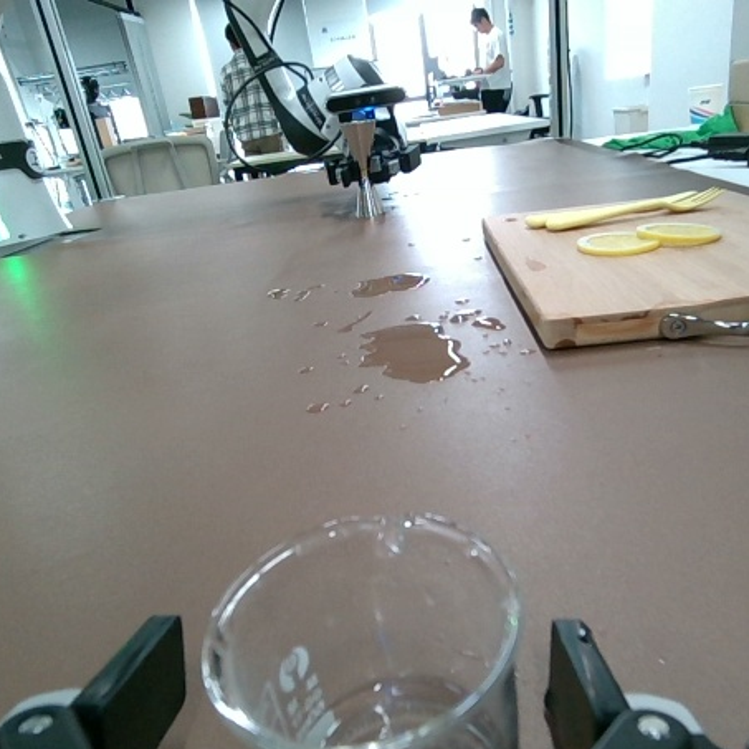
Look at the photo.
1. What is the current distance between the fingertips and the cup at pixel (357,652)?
Around 6 millimetres
